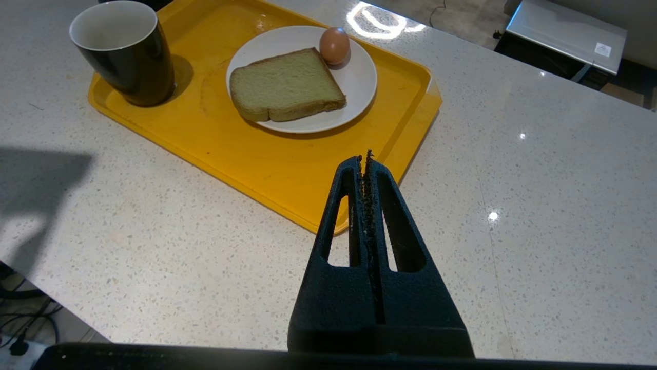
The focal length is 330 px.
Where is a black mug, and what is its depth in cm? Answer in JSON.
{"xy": [124, 54], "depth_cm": 35.2}
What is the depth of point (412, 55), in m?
0.52
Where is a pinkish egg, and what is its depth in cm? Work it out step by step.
Position in the image: (334, 44)
Opposite edges: (319, 48), (350, 48)
Size in pixels = 350 - 319 = 31 px
Physical size ≈ 4.2 cm
Depth = focal length * physical size / size in pixels = 330 * 4.2 / 31 = 44.7 cm
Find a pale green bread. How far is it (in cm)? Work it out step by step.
Position in the image: (285, 85)
Opposite edges: (232, 100), (332, 76)
Size in pixels = sqrt((332 - 232)^2 + (100 - 76)^2) = 103 px
Physical size ≈ 13.5 cm
Depth = focal length * physical size / size in pixels = 330 * 13.5 / 103 = 43.3 cm
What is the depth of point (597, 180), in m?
0.42
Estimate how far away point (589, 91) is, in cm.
49.2
